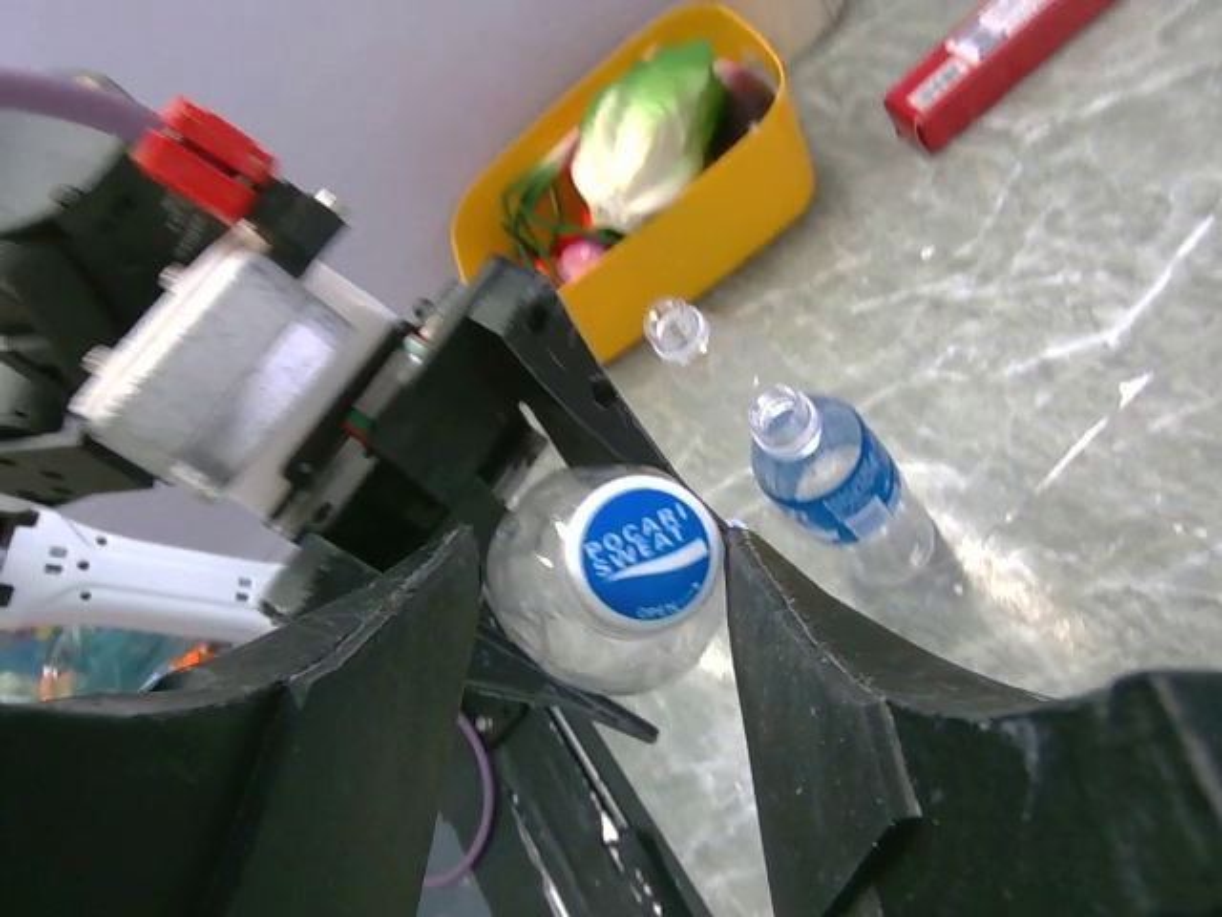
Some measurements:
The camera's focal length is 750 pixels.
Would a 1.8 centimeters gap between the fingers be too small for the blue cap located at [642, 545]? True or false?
True
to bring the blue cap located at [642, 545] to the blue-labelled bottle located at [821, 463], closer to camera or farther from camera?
Farther
